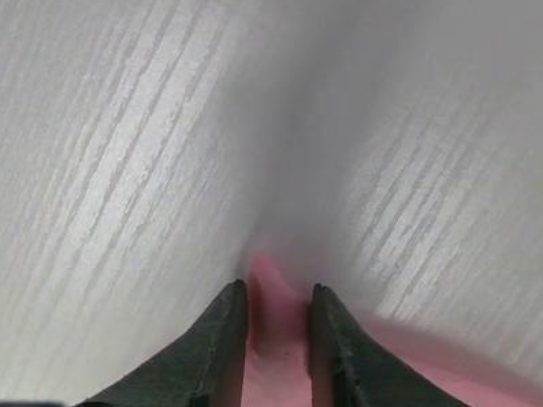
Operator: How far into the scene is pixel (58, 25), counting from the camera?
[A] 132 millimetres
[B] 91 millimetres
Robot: [A]
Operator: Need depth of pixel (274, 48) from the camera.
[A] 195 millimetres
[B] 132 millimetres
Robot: [B]
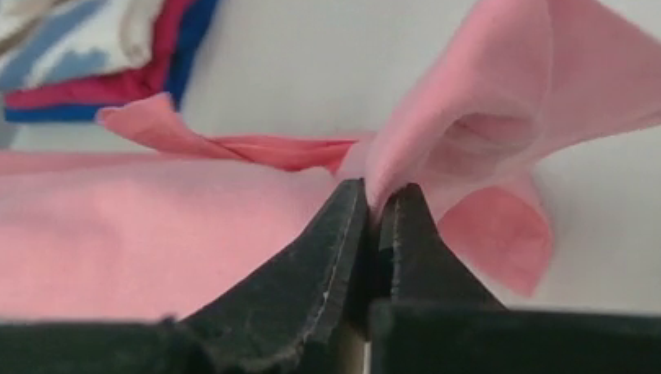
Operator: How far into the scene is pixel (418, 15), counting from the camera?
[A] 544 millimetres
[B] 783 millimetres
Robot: [A]
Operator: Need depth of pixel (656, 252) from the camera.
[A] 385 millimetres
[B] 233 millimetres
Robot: [A]
